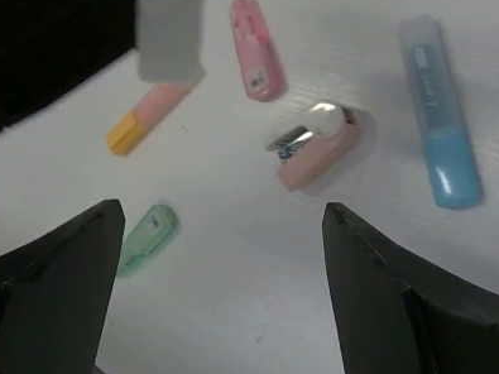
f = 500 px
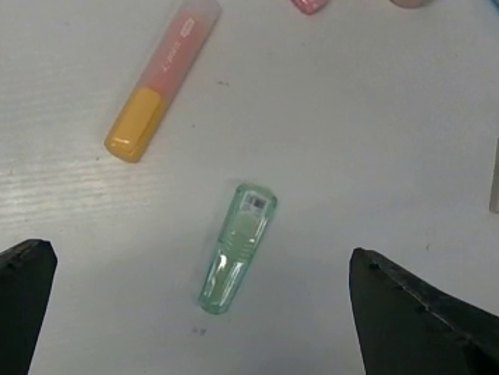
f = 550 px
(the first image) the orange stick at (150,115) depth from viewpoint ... 17 in
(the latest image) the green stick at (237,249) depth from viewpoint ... 14 in
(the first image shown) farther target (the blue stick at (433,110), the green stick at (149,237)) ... the green stick
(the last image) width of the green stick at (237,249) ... 1 in
